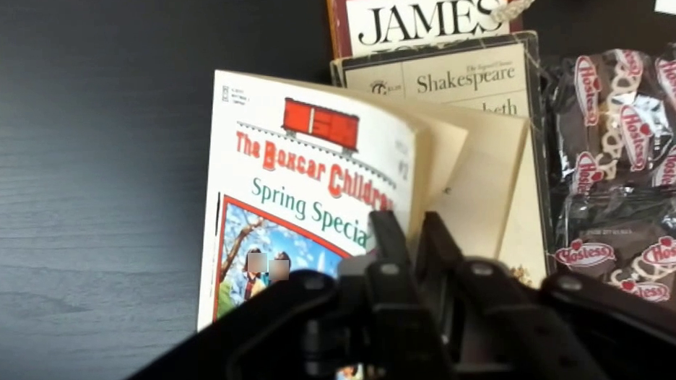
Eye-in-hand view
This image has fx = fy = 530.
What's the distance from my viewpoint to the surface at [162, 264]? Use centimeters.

27.8 cm

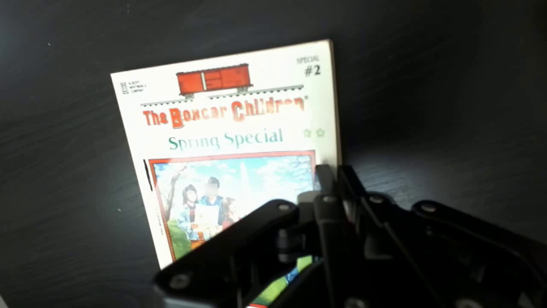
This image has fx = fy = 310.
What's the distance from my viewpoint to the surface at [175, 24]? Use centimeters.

18.5 cm

